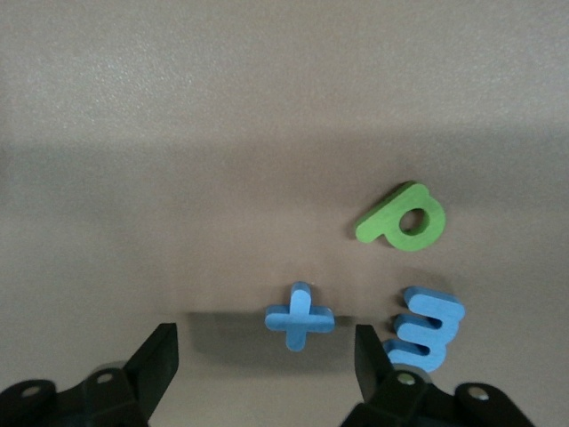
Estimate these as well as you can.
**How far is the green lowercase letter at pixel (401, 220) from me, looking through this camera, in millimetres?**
approximately 140 millimetres

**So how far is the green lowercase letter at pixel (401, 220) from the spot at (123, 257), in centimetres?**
approximately 12.0 centimetres

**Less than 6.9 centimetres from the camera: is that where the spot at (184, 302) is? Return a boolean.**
false

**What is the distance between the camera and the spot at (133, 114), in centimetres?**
approximately 13.5 centimetres

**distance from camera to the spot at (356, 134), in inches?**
approximately 5.2 inches

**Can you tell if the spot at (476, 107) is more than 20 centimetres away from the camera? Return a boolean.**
false

